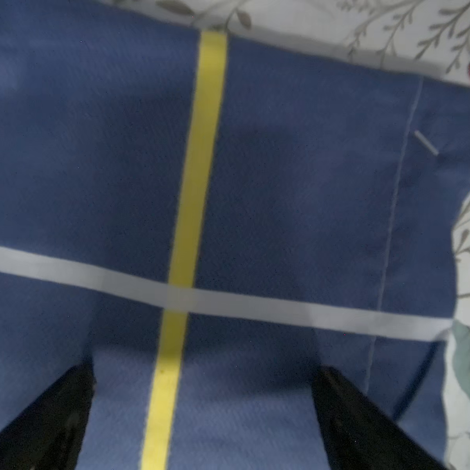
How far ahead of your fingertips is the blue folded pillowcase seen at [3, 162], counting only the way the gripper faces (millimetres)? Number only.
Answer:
23
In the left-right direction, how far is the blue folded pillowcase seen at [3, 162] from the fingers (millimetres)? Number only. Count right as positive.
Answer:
-67
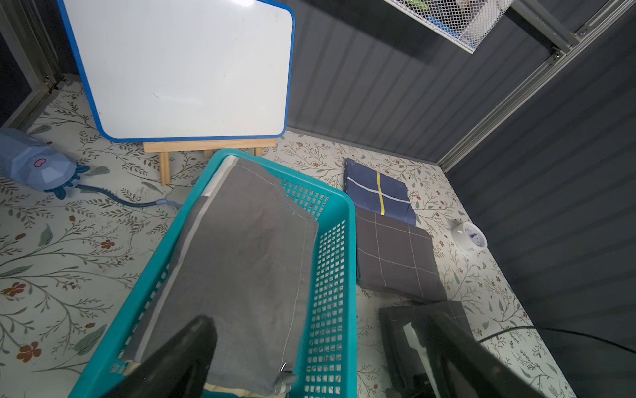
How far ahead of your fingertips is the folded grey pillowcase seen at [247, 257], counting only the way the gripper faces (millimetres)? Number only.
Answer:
181
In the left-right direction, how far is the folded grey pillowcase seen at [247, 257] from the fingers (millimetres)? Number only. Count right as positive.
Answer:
-98
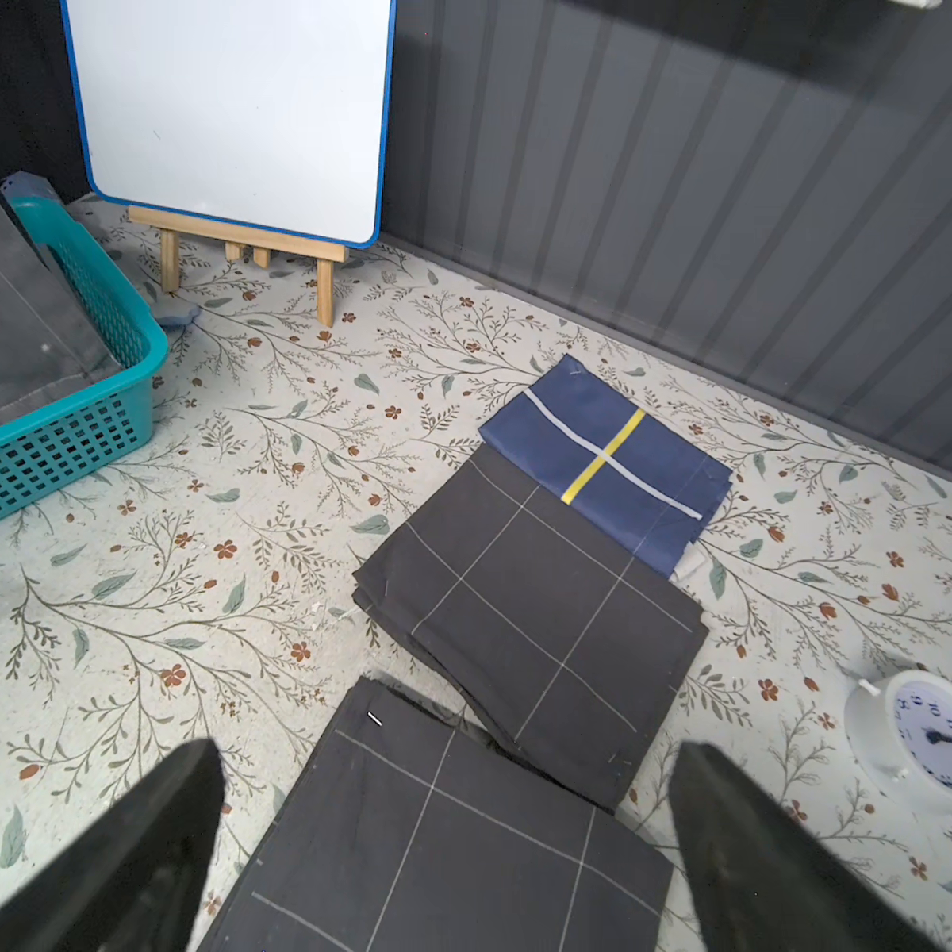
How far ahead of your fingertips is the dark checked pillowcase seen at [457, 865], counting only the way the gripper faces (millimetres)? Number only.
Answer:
126
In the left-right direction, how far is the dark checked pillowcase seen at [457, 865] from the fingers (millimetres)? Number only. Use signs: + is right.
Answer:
+1
